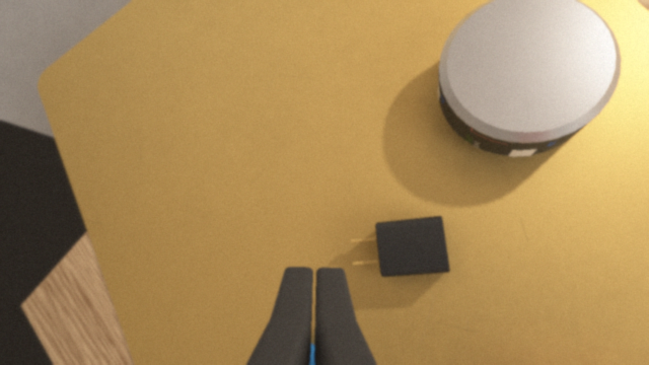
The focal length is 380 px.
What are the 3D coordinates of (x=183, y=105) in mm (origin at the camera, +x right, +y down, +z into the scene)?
(-108, -58, 287)

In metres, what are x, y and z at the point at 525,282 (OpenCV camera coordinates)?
(0.108, 0.054, 0.203)

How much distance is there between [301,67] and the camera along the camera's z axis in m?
0.266

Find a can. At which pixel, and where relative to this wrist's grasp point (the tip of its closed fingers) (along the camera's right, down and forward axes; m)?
(526, 74), offset (0.105, -0.090, 0.067)

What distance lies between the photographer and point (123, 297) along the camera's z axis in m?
0.268

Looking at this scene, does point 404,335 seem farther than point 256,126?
No

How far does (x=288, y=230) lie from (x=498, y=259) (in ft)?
0.411

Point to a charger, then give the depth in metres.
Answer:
(410, 246), 0.200 metres

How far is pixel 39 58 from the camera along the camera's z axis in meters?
0.496

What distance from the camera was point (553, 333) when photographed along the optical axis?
0.195 meters

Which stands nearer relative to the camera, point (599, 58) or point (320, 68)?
point (599, 58)

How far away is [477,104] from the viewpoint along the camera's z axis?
0.635 ft

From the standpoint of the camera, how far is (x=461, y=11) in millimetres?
243

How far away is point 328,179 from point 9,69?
0.489m

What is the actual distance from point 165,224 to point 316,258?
11.6cm

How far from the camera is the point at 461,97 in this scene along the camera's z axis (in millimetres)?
196

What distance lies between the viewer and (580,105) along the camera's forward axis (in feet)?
0.592

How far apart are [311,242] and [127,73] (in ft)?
0.695
